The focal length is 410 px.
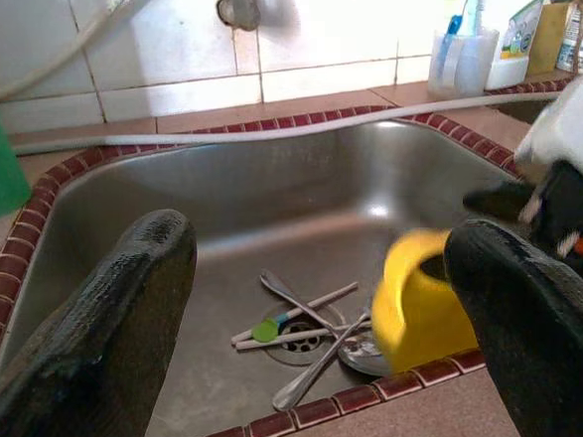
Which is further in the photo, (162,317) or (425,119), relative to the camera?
(425,119)

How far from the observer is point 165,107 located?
1.566 feet

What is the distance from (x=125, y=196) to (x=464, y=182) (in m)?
0.347

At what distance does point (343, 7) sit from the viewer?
48.1 cm

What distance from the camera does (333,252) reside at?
49.0cm

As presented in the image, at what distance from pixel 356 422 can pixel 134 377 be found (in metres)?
0.119

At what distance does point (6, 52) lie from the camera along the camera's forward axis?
0.402 metres

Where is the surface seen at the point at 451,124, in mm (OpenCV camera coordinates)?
(174, -102, 431)

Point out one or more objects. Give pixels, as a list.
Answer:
- yellow plastic bowl (417,302)

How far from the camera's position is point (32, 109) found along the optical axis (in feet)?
1.429

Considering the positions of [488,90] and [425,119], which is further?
[488,90]

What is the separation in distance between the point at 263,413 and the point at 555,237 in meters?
0.274

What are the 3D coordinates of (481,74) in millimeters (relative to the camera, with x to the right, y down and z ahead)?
(222, -168, 460)

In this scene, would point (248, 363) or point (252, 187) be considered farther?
point (252, 187)

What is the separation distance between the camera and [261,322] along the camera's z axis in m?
0.405

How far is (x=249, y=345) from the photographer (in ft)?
1.254

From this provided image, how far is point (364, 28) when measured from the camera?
50.2 cm

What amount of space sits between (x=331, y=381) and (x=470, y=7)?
40.9 centimetres
